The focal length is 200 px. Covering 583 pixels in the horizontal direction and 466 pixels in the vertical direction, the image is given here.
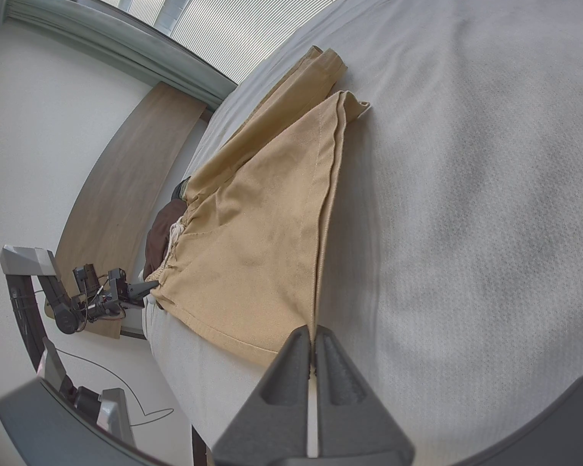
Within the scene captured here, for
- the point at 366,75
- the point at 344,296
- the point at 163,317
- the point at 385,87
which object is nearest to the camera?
the point at 344,296

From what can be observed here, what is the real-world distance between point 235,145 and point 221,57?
127.4cm

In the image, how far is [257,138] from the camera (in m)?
0.244

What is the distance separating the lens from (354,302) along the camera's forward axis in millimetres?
115

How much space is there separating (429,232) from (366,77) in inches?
7.34

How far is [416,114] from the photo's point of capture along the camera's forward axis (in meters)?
0.114

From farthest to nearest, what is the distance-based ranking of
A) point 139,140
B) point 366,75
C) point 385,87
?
point 139,140 → point 366,75 → point 385,87

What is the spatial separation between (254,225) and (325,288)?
0.346ft

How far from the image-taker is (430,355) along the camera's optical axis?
7.3 cm

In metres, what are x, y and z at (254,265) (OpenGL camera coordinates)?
(-0.035, -0.030, -0.184)

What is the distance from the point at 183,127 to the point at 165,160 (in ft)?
0.899

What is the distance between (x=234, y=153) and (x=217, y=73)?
1.230 meters

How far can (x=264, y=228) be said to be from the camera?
189 mm

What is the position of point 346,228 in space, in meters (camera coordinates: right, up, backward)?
(0.039, 0.003, -0.138)

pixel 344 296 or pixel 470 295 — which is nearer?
pixel 470 295

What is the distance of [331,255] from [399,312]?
62 millimetres

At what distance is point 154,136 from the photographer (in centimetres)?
97.3

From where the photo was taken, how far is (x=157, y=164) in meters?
0.969

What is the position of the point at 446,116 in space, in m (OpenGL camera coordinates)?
(0.102, 0.078, -0.095)

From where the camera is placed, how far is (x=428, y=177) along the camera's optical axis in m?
0.099

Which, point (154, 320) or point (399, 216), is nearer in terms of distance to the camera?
point (399, 216)

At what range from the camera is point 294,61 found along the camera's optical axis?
0.400 metres

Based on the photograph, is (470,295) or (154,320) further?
(154,320)
